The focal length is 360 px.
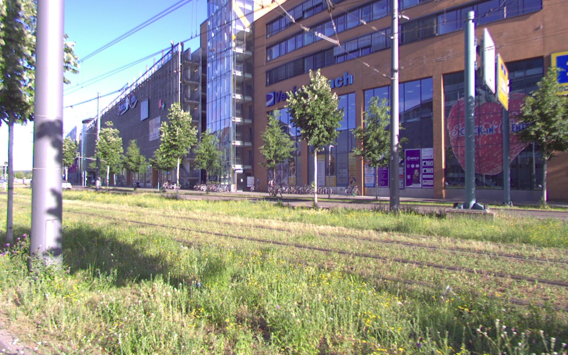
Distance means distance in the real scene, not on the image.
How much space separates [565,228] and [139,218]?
14524 mm

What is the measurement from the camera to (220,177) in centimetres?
5053

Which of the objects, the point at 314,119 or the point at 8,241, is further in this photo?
the point at 314,119

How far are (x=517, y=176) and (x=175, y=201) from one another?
2542cm

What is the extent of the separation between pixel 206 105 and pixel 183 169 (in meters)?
11.6

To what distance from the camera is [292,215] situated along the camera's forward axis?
49.4 ft

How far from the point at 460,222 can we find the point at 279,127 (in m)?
22.9

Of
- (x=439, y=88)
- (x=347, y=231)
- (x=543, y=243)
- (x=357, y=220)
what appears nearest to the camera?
(x=543, y=243)

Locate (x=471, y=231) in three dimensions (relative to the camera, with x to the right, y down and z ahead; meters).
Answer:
(5.53, 1.55, 11.12)

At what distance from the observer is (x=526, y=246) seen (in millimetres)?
8816

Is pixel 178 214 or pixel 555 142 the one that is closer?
pixel 178 214

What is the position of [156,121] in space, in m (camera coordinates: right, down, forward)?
(-24.17, -10.20, 66.54)

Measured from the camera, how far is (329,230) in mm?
11719

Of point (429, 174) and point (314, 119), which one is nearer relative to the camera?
point (314, 119)

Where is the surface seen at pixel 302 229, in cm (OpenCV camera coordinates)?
(58, 162, 1177)

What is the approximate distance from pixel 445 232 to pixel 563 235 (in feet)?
9.21

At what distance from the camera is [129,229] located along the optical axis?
11.7 metres

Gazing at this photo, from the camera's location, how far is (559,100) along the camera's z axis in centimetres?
2220

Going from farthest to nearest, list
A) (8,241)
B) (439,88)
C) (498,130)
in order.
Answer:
(439,88) > (498,130) > (8,241)

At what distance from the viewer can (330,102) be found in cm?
1646

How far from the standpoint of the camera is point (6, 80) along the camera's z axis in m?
6.76

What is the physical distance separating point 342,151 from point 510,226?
88.6 ft

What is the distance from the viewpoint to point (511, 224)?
11.2 metres
